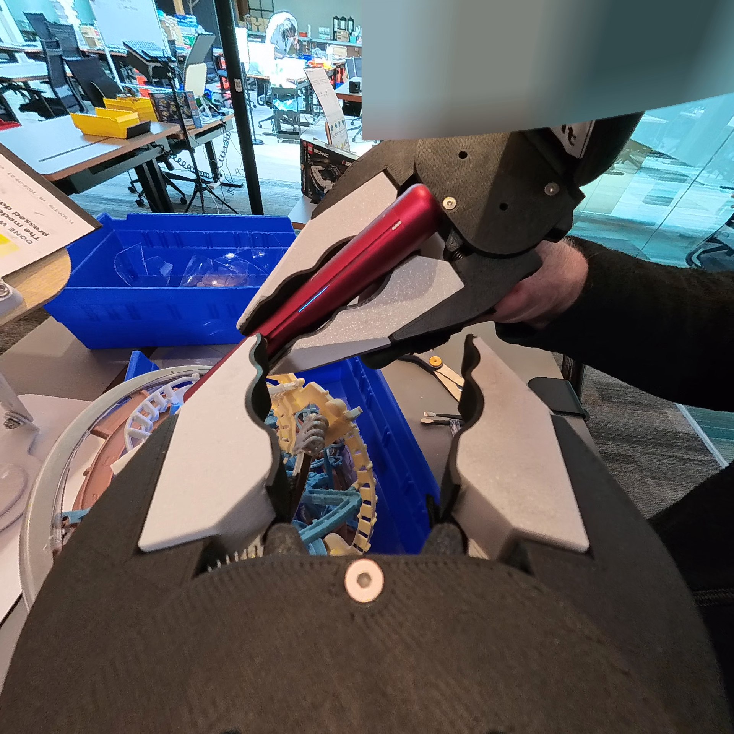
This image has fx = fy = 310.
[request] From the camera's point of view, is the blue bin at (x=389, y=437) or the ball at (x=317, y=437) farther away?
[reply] My answer is the blue bin.
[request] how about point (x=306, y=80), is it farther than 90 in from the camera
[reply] Yes
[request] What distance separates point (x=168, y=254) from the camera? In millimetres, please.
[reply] I'd estimate 514 mm.
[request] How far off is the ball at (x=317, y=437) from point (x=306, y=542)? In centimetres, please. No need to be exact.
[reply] That's roughly 5 cm.
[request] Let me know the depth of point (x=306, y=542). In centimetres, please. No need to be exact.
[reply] Roughly 15 cm from the viewpoint.
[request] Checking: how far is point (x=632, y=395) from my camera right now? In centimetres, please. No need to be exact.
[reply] Estimated at 179 cm.
